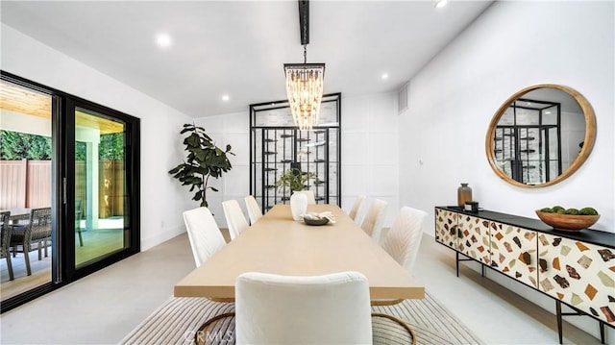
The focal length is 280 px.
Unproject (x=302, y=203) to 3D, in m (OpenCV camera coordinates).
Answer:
(-0.05, 0.30, 2.76)

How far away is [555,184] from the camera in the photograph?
2.47 m

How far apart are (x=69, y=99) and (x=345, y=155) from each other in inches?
193

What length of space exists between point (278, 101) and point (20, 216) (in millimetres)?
4542

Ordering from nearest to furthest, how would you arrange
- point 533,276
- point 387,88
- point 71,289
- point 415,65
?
point 533,276 → point 71,289 → point 415,65 → point 387,88

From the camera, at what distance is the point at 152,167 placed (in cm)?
476

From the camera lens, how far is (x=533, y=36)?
2.69 metres

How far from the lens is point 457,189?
3.77 m

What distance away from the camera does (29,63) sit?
2.63 m

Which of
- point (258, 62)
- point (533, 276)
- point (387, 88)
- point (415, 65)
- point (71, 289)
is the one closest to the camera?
point (533, 276)

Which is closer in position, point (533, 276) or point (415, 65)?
point (533, 276)

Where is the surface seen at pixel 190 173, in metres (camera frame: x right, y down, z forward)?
(-2.20, 0.02, 5.30)

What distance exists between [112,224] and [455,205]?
494 centimetres

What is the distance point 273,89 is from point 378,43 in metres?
2.15

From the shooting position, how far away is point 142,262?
151 inches

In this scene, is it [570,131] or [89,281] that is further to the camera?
[89,281]

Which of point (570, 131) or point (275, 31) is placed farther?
point (275, 31)

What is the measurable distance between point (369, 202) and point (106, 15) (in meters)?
5.51

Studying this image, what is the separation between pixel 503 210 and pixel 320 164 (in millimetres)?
3816

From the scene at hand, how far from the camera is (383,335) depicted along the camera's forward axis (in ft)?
6.12

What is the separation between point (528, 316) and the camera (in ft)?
7.84

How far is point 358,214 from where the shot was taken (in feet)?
11.5

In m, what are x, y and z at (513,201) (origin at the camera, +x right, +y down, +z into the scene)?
(2.17, 0.30, 2.96)
